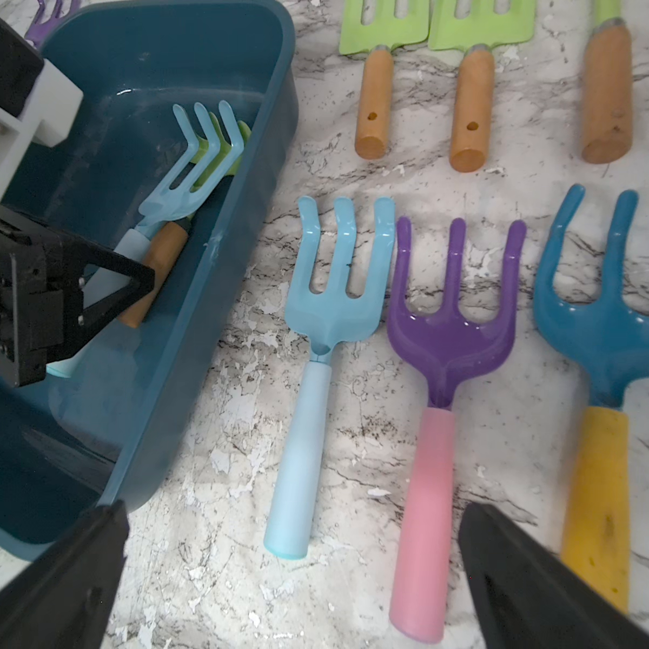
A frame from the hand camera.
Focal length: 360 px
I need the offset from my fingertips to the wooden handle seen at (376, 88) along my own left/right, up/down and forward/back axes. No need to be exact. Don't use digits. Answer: right six centimetres / up eleven centimetres / forward twenty-four centimetres
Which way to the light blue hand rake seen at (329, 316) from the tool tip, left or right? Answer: right
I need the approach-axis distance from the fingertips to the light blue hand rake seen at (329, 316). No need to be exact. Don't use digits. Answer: fifteen centimetres
